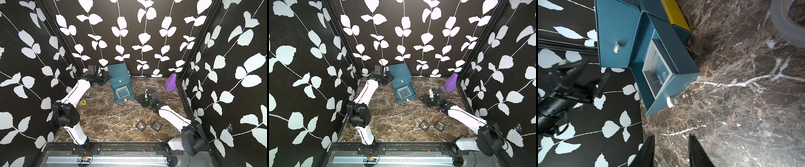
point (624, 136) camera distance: 65.2 cm
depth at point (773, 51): 14.8 cm
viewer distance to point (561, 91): 20.7 cm
